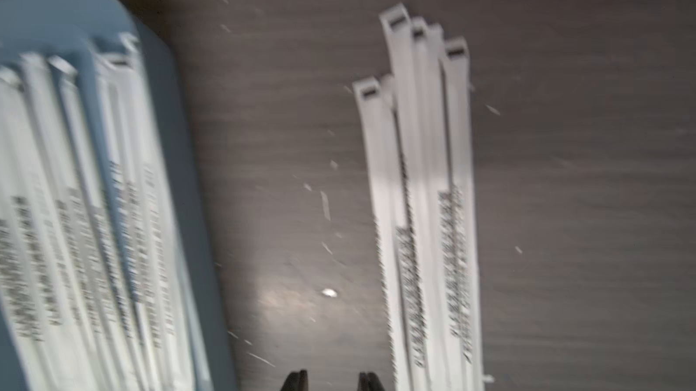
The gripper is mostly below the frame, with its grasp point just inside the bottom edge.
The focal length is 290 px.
**Question:** The blue-grey storage box seen at (45, 18), left or right of the fingertips, and how much? Give it in millimetres. Return JSON. Count left as positive.
**Answer:** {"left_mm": 154}

**Question:** how far ahead along the gripper direction is the blue-grey storage box seen at (45, 18)
Give it in millimetres. Return JSON.
**Answer:** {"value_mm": 114}

**Question:** Is moving up or moving down in the wrist cam view what aims the gripper at the blue-grey storage box seen at (45, 18)? Return JSON.
**Answer:** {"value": "up"}

